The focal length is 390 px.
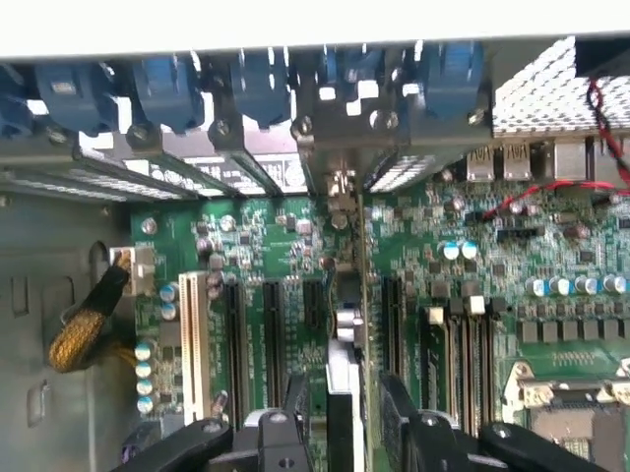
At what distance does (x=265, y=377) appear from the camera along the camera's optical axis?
0.673ft

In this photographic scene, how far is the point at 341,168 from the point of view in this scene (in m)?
0.12

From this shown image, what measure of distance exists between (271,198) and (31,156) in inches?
4.71

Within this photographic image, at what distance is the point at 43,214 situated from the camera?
15.2cm

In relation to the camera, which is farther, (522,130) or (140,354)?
(140,354)

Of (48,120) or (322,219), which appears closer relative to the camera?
(48,120)

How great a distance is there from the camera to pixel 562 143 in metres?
0.17

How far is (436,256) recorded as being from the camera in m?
0.20

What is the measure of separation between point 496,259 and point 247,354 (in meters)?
0.14

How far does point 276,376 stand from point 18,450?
4.29 inches

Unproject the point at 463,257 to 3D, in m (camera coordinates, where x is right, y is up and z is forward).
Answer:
(0.078, -0.009, 0.203)

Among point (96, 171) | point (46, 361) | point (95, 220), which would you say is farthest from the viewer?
point (95, 220)

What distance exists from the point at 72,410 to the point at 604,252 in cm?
26.8

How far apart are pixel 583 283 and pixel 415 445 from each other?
157 millimetres

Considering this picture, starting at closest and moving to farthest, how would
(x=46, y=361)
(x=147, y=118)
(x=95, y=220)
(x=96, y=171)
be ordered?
(x=147, y=118) < (x=96, y=171) < (x=46, y=361) < (x=95, y=220)

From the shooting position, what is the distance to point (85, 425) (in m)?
0.17

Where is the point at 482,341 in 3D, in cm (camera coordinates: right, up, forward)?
(8.7, -5.2, 20.0)

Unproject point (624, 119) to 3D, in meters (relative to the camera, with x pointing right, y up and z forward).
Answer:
(0.125, 0.049, 0.154)

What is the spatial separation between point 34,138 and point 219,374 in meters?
0.15

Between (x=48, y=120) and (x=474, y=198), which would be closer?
(x=48, y=120)

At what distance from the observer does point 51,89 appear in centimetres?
8.0

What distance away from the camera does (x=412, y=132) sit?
9.3cm

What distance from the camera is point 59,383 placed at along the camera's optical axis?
15.7 cm
